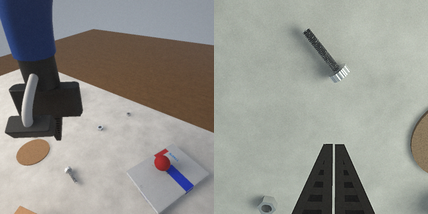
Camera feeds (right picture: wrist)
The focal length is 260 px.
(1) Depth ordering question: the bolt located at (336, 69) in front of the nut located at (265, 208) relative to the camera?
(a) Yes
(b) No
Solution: (a)
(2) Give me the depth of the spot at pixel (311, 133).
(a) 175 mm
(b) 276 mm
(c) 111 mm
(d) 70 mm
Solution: (b)
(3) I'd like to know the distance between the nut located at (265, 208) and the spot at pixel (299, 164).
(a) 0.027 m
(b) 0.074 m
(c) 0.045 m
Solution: (b)
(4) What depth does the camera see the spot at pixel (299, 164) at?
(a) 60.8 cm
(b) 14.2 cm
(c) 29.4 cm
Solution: (c)
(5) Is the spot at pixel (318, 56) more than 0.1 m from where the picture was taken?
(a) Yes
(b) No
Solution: (a)
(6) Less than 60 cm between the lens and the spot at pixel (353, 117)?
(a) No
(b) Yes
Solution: (b)
